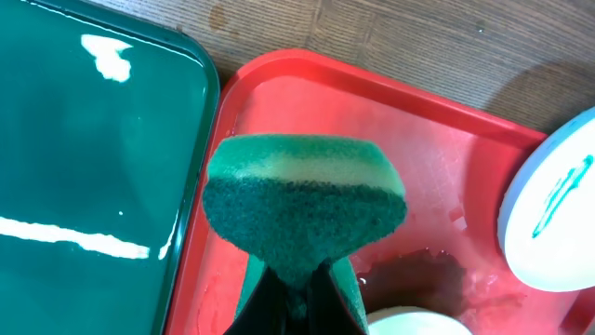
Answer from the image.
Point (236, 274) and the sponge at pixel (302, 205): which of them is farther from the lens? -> Point (236, 274)
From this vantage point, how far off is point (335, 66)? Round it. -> 18 centimetres
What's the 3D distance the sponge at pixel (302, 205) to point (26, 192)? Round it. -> 20 centimetres
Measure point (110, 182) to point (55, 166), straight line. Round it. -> 3 centimetres
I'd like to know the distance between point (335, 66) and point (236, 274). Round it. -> 16 centimetres
